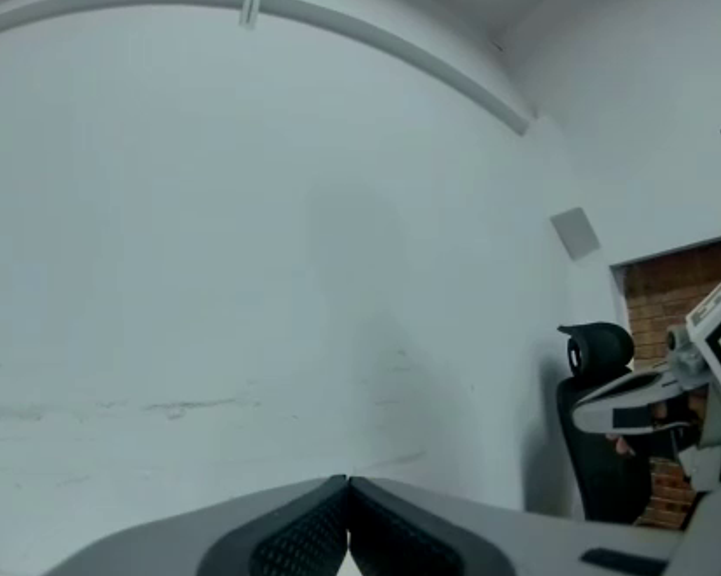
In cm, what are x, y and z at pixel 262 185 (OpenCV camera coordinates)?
(-17.4, -19.1, 46.5)

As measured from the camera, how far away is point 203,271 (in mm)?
376

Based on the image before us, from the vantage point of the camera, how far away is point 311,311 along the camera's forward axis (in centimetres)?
43.8

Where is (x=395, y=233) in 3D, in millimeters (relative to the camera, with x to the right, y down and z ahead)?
(75, -119, 576)

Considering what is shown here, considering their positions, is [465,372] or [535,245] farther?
[535,245]

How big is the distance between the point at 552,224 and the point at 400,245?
93.1 centimetres

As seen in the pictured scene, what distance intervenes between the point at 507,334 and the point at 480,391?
0.649 feet

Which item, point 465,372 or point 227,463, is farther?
point 465,372

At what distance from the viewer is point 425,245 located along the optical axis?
0.608 metres

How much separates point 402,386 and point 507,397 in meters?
0.357

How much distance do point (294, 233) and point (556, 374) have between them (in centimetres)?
93.9

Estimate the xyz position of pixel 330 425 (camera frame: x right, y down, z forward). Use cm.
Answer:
(-4.9, 22.5, 39.3)

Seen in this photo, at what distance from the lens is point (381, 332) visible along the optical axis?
489 millimetres

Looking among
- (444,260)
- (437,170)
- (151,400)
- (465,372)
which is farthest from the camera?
(437,170)

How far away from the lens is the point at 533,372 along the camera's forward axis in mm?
702

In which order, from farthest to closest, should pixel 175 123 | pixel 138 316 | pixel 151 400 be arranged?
1. pixel 175 123
2. pixel 138 316
3. pixel 151 400

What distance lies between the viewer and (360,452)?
0.399 metres

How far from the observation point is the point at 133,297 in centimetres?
31.7

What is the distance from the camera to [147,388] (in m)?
0.290

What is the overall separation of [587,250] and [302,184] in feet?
4.033

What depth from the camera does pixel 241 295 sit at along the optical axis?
1.288ft

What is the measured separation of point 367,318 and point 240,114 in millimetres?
495

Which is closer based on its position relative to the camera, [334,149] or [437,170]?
[334,149]
